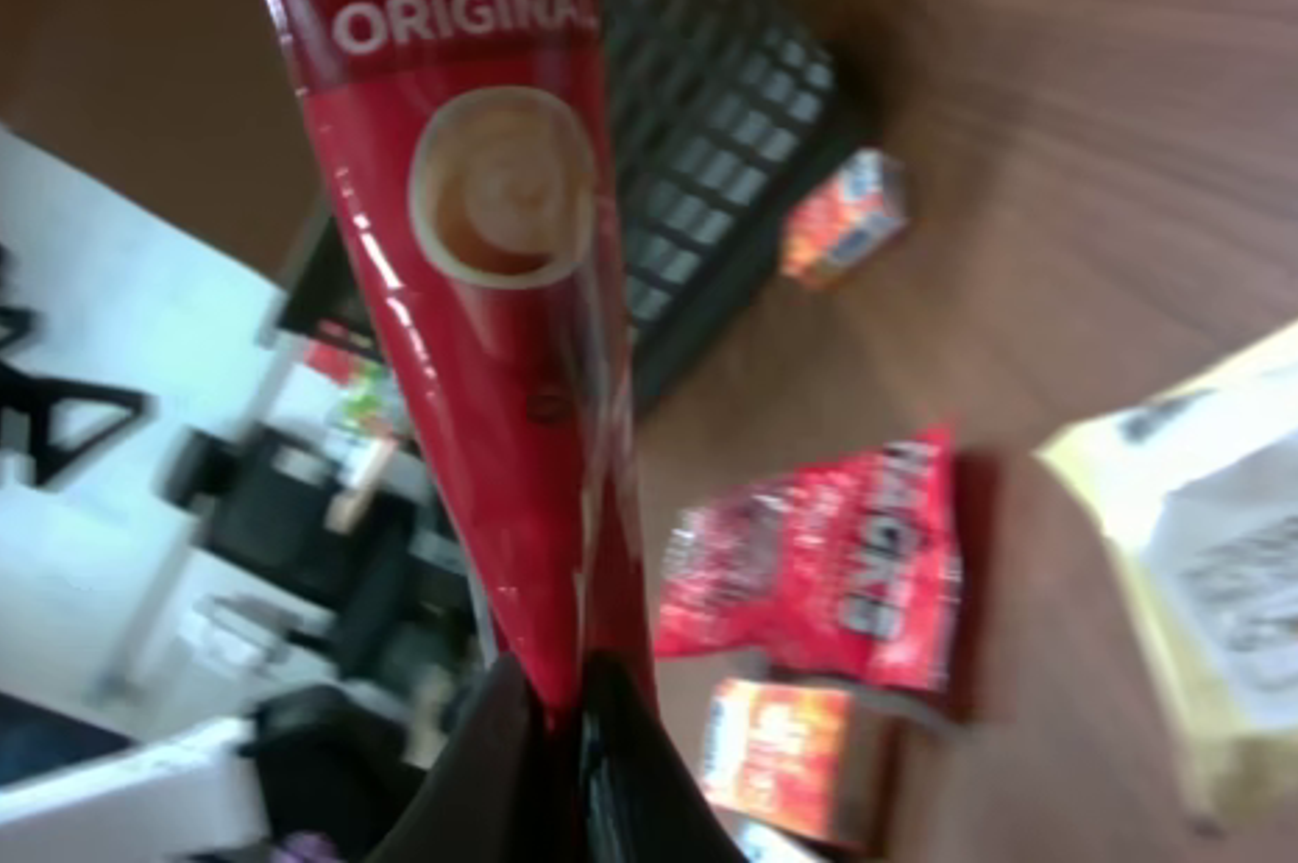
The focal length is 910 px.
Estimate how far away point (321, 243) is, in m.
0.590
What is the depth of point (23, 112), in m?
0.870
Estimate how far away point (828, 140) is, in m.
0.577
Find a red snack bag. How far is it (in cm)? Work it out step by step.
Pixel: (845, 608)
Endpoints: (799, 669), (828, 462)
Apparent size = √((828 - 799)² + (669 - 462)²) = 209 px
True size ≈ 8.7 cm
Depth = focal length · true size / apparent size = 910 · 8.7 / 209 = 37.9 cm
